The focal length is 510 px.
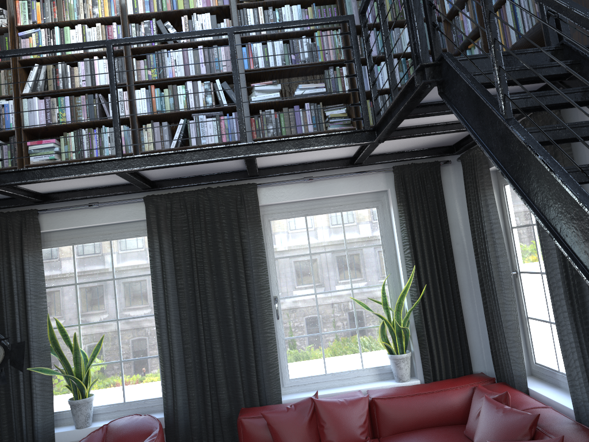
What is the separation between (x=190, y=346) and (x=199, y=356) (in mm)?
110

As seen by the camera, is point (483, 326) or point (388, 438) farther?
point (483, 326)

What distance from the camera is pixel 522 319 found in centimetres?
394

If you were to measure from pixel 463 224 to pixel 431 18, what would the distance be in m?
2.39

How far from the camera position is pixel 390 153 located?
4.35 meters

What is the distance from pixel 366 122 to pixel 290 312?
1.82 metres

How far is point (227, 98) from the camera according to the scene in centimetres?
442

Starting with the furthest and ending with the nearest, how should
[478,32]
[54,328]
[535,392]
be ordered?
[54,328] → [535,392] → [478,32]

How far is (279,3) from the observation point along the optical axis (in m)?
4.31

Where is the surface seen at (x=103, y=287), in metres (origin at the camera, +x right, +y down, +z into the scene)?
(-1.63, 0.74, 4.34)

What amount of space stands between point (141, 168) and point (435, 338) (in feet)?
8.73

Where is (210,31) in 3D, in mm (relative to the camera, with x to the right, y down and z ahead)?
(-578, -1164, 3520)

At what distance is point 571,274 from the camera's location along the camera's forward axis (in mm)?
2770

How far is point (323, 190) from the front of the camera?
14.3 feet

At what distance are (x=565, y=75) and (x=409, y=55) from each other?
2100mm

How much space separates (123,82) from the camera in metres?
4.14

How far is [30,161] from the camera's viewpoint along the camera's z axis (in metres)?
4.01

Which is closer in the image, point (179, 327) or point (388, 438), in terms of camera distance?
point (388, 438)

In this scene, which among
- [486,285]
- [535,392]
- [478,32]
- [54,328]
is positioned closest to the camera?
[478,32]

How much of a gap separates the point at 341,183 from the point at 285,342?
1.44 meters

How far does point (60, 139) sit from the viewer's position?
4.32 meters

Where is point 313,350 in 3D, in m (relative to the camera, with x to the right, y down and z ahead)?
(0.16, 1.28, 4.34)

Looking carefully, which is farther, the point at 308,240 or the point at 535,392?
the point at 308,240
